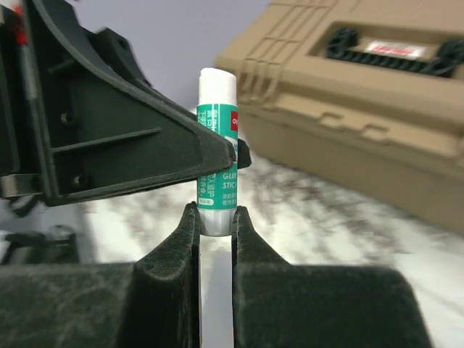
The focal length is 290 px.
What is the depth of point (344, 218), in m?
0.443
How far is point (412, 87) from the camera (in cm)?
27.5
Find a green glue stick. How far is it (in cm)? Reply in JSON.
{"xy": [216, 109], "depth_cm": 12.7}
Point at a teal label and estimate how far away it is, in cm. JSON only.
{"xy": [216, 188], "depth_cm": 12.7}
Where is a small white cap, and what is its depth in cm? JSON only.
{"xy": [218, 83], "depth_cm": 12.7}
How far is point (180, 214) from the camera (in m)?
0.530
